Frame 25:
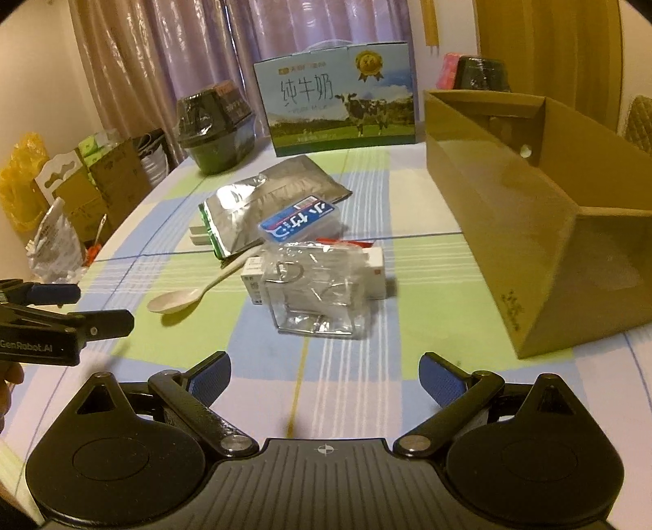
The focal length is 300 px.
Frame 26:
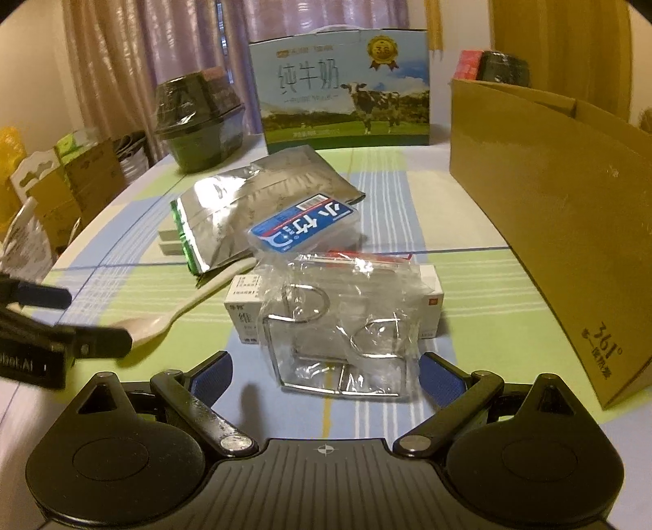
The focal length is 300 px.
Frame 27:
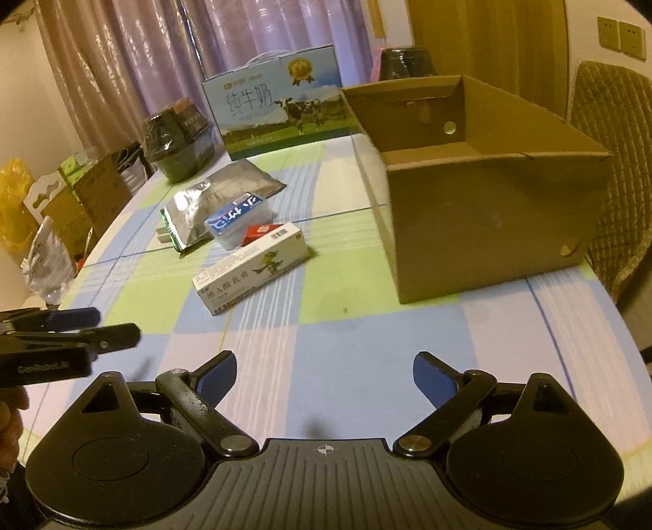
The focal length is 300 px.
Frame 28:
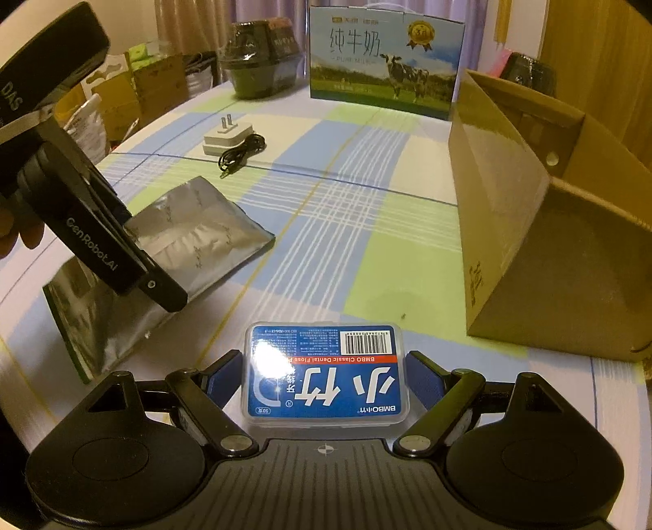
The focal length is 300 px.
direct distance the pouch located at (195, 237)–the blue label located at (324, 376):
14 centimeters
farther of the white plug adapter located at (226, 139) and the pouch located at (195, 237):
the white plug adapter
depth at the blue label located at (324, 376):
13 centimeters
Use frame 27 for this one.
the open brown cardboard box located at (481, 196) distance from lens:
19 centimeters
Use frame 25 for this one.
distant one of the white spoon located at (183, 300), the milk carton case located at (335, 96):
the milk carton case
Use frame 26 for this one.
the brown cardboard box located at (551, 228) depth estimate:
17 centimeters
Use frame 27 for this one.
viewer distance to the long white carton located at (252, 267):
31 centimeters
